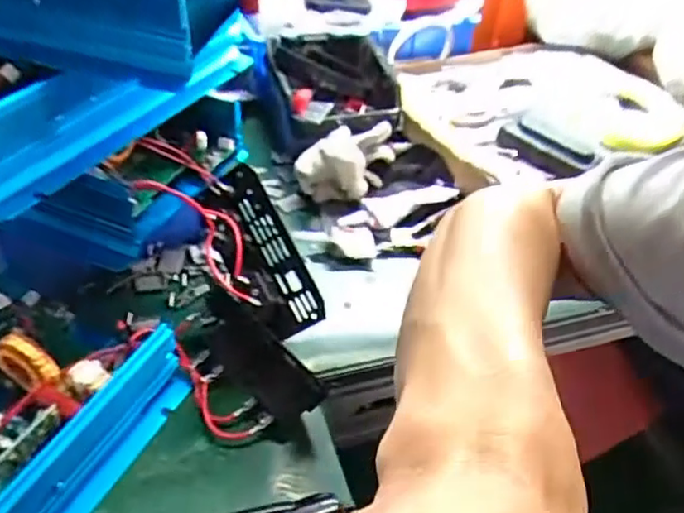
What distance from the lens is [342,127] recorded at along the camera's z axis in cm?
59.3

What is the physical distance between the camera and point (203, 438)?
1.416 ft

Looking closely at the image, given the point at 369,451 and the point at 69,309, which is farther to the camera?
the point at 369,451

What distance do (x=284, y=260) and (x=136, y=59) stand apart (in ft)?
0.607

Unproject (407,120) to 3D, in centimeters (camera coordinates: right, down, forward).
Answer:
(6.6, -13.6, 64.7)

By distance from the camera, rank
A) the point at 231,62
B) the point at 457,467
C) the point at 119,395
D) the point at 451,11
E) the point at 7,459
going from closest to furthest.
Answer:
the point at 457,467, the point at 7,459, the point at 119,395, the point at 231,62, the point at 451,11

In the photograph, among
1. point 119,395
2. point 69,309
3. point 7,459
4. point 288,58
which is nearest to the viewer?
point 7,459

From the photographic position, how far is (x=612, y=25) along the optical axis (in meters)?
0.778

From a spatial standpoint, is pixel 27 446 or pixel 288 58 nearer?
pixel 27 446

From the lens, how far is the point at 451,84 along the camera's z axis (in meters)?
0.723

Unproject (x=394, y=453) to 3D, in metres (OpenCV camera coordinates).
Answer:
(0.015, 0.057, 0.187)

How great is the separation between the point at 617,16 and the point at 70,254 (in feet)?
2.204

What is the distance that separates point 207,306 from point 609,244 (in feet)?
0.937

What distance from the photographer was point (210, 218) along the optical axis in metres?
0.462

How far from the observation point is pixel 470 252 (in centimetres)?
30.6

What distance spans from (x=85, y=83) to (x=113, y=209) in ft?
0.254

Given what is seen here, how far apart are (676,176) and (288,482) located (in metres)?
0.289

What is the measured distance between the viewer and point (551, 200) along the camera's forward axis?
0.330 meters

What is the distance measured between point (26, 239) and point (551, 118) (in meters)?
0.553

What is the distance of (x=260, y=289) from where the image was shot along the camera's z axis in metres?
0.465

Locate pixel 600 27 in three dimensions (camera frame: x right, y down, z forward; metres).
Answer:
(0.310, -0.275, 0.775)

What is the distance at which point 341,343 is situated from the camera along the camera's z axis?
526 mm

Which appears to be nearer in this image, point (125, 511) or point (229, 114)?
point (125, 511)
